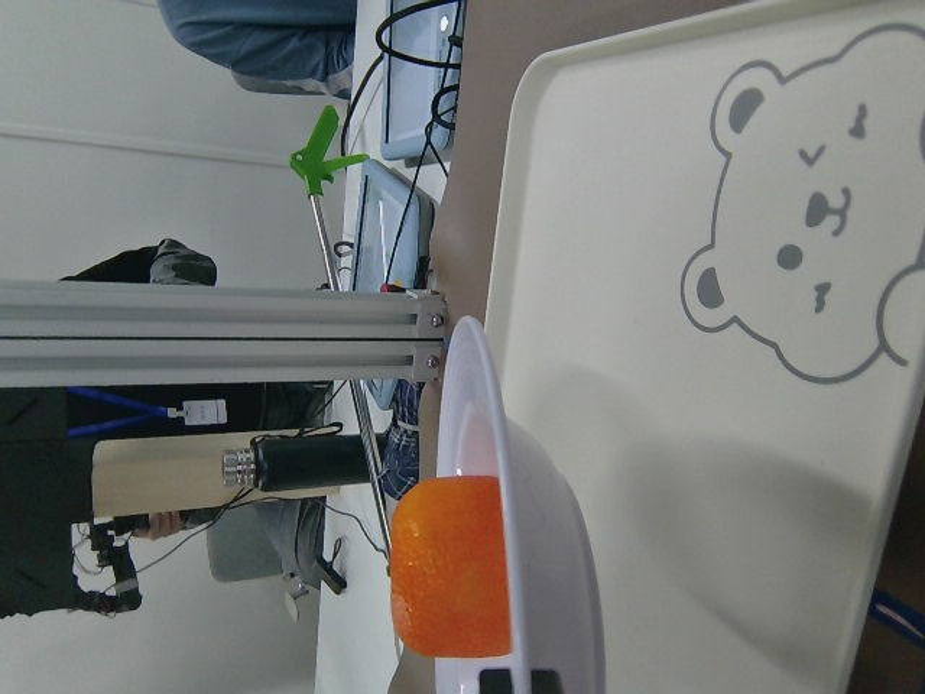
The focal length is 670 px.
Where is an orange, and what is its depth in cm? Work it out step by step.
Position in the image: (451, 613)
Edges: (443, 477), (453, 656)
Size in pixels = √((453 - 443)² + (656 - 477)²) = 179 px
Physical size ≈ 5.2 cm
Distance from the camera = focal length · physical size / size in pixels = 670 · 5.2 / 179 = 19.5 cm
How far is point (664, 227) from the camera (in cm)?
29.6
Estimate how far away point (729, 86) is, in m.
0.264
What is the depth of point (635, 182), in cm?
31.5
